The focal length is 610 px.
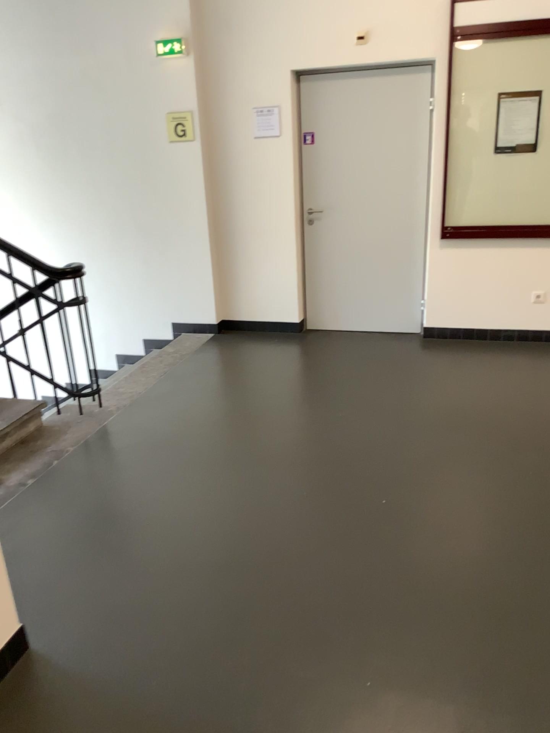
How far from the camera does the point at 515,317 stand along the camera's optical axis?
15.3 feet

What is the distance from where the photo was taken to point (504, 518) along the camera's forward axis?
2559 mm

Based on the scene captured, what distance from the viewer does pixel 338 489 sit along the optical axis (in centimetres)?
285

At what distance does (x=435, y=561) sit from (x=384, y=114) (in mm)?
3437

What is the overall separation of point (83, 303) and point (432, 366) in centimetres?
239

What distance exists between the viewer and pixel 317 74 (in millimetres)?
4570

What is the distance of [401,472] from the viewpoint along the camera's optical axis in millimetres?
2963

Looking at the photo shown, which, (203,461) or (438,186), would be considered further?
(438,186)

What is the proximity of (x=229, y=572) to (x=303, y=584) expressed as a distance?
292mm

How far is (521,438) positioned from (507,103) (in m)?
2.40

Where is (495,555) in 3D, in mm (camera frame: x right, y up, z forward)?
(854, -759, 2336)

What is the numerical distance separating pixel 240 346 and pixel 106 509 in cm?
234

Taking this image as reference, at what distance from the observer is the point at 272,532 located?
2551 mm

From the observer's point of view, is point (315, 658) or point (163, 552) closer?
point (315, 658)

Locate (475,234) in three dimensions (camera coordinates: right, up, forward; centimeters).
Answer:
(151, 93, 455)

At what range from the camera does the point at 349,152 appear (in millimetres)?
4719

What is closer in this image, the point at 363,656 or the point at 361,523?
the point at 363,656

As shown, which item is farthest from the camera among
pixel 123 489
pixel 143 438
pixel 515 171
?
pixel 515 171

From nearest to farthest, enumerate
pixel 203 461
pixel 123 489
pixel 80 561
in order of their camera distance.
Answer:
1. pixel 80 561
2. pixel 123 489
3. pixel 203 461

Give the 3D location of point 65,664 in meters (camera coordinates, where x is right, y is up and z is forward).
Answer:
(-0.67, -0.98, 1.94)

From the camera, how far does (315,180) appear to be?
16.0 ft

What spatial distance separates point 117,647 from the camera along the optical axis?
6.55 feet

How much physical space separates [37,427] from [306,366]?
1.86 metres
